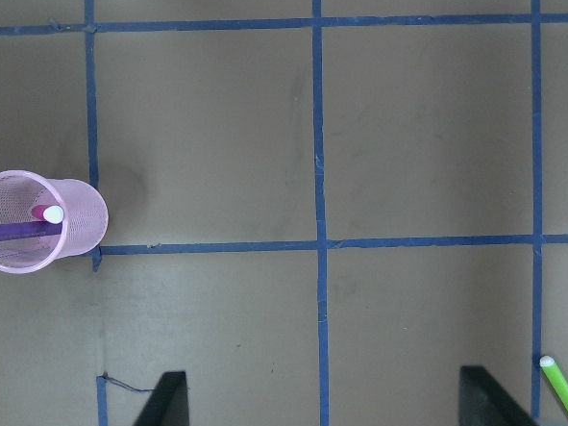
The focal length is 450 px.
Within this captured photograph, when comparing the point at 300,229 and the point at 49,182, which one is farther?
the point at 300,229

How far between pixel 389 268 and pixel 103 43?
1.286 feet

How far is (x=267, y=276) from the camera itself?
1.602 ft

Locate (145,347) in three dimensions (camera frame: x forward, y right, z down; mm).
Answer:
(491, -152, 148)

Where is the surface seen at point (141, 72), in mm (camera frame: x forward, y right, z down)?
(481, -152, -150)

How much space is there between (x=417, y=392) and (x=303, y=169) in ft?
0.911

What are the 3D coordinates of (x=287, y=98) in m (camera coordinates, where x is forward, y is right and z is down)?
(0.481, 0.004, -0.123)

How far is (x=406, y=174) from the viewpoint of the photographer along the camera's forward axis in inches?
19.06

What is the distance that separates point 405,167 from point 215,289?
245 millimetres

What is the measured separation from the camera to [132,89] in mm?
481

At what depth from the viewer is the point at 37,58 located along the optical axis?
1.575 ft

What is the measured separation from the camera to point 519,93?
1.578 feet

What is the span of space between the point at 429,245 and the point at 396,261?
0.129 feet

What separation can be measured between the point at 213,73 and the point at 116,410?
0.384 meters

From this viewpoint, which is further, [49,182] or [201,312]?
[201,312]

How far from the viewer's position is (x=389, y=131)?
48.2cm

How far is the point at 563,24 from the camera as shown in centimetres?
47.8

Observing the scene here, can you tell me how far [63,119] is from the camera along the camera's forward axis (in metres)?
0.483

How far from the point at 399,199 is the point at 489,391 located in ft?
1.222

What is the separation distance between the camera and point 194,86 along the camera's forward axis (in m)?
0.481
